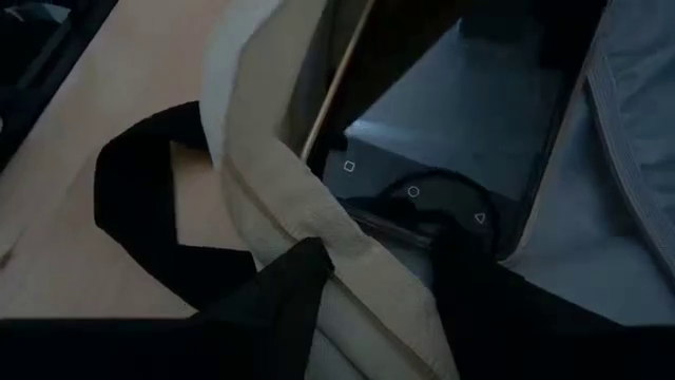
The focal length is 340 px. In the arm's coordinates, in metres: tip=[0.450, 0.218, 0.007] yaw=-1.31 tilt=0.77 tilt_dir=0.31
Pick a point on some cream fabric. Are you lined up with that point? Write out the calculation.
Cream fabric: pixel (378, 322)
Where the gripper would land, going straight down: (371, 249)
Gap right in the picture ~ 0.001 m
Gap up in the picture ~ -0.022 m
Picture right, in the arm's axes = (cos(yaw), sin(yaw)) = (cos(-1.31), sin(-1.31)) = (0.258, -0.966)
Picture up, in the arm's axes = (-sin(yaw), cos(yaw)) = (0.966, 0.258)
Move = gap right * picture right + gap up * picture up = 0.001 * (0.258, -0.966) + (-0.022) * (0.966, 0.258) = (-0.021, -0.007) m
New position = tip + move = (0.450, 0.218) + (-0.021, -0.007) = (0.429, 0.211) m
Length of the move = sqrt((-0.021)**2 + (-0.007)**2) = 0.022 m
Lined up (within 0.02 m)? 0.022 >= 0.02, so no
